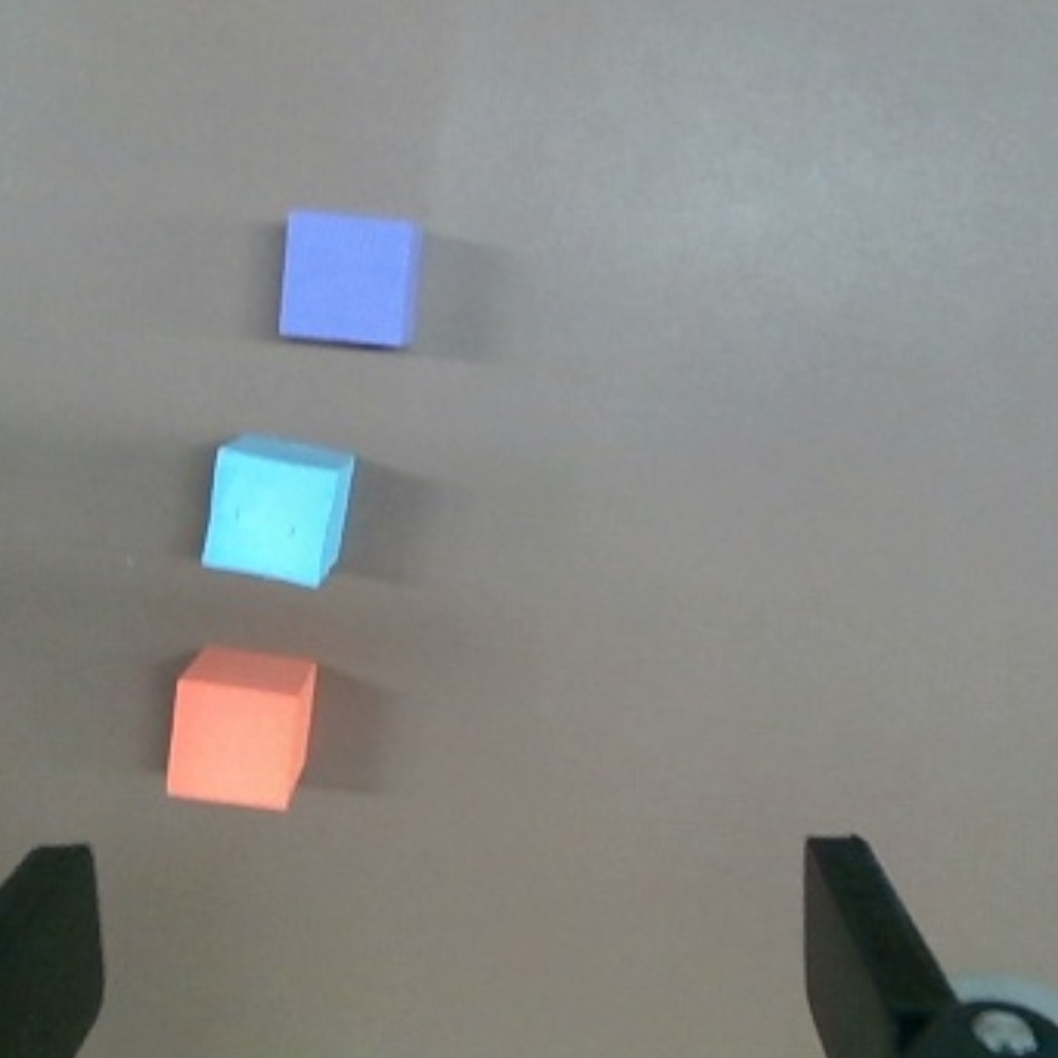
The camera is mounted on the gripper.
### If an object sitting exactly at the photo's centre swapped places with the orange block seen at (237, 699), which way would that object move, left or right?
left

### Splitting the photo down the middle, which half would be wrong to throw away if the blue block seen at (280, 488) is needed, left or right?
left

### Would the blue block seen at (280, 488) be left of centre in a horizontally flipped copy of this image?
no

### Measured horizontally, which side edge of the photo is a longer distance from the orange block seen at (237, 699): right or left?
right

